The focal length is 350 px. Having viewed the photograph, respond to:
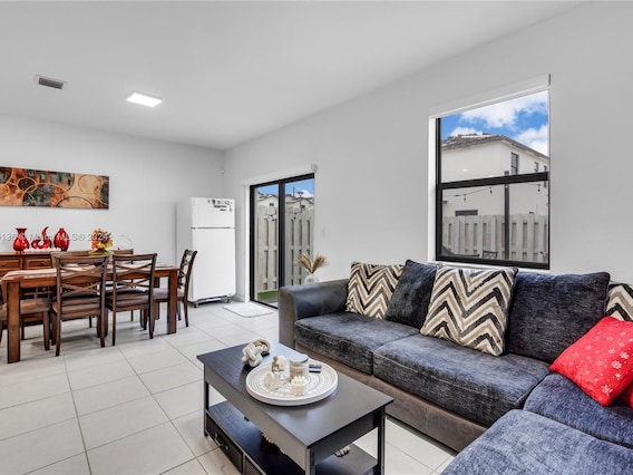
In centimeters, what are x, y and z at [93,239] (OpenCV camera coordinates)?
(-256, 2, 402)

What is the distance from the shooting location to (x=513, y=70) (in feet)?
8.16

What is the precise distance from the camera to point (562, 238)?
2.27 meters

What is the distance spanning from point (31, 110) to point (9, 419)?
358 cm

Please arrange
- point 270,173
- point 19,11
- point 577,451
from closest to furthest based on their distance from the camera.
point 577,451
point 19,11
point 270,173

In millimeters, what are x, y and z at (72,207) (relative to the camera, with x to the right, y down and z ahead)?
(-3267, -397, 4724)

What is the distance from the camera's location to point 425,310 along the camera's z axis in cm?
254

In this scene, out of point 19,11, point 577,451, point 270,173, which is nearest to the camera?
point 577,451

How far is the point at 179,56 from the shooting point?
2851mm

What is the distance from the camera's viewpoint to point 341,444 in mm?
1316

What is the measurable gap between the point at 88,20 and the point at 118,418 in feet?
8.59

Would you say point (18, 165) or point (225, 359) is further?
point (18, 165)

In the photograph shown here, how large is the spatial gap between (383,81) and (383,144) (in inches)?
22.7

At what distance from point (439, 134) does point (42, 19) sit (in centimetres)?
306

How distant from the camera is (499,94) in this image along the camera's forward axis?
2542mm

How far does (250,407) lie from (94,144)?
483 cm

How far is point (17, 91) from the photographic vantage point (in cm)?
357

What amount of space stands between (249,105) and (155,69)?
109 centimetres

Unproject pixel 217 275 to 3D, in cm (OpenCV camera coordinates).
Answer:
(-151, 59, 537)

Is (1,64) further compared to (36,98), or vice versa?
(36,98)

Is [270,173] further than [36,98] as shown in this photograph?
Yes

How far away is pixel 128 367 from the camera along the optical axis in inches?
117

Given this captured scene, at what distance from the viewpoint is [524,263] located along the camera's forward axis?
2.56 metres
